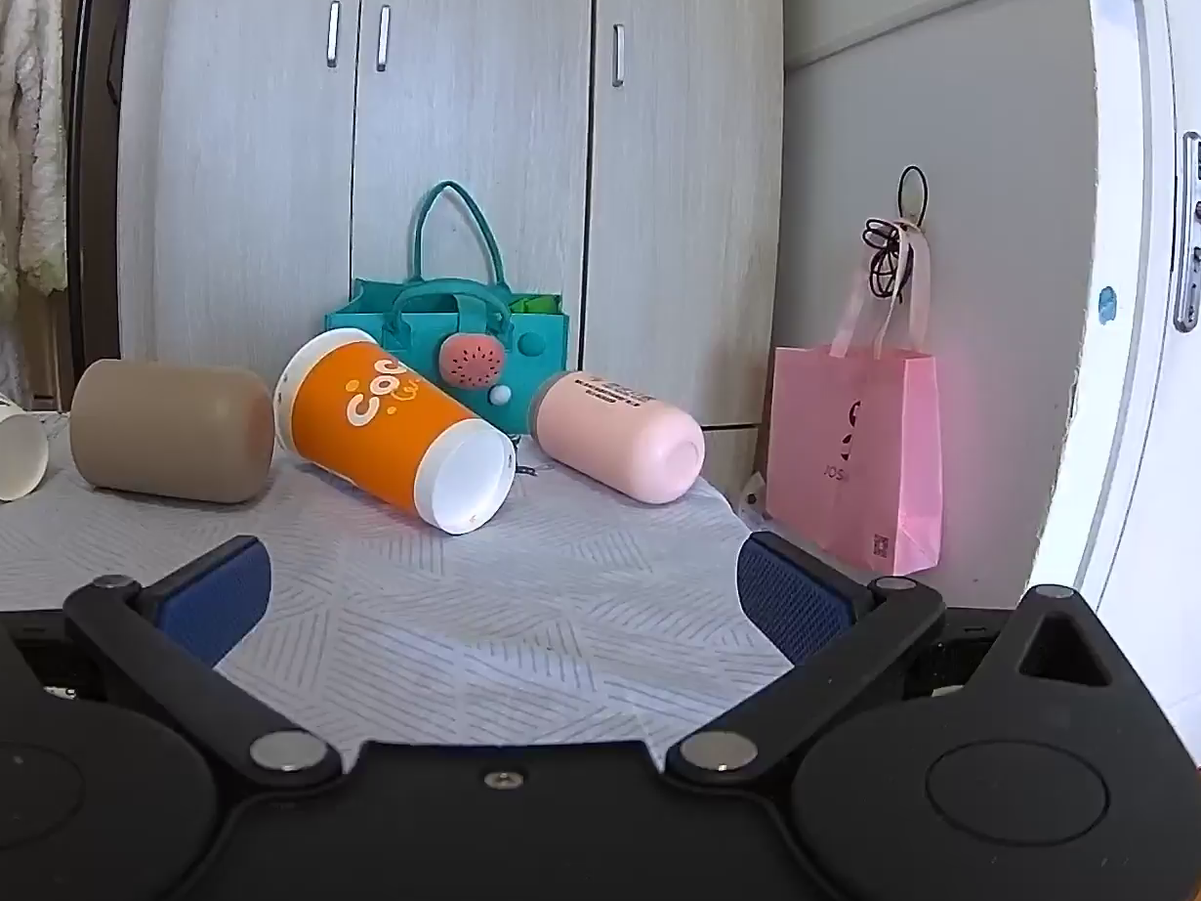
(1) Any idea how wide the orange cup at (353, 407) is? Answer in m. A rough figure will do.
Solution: Best guess: 0.07 metres.
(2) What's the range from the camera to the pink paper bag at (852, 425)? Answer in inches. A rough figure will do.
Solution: The pink paper bag at (852, 425) sits about 34 inches away.
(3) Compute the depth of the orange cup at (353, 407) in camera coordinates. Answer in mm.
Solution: The camera is 389 millimetres from the orange cup at (353, 407).
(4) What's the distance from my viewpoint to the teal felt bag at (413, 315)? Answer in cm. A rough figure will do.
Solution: It's 85 centimetres away.
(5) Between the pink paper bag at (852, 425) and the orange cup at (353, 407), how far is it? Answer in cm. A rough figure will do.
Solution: Close to 71 centimetres.
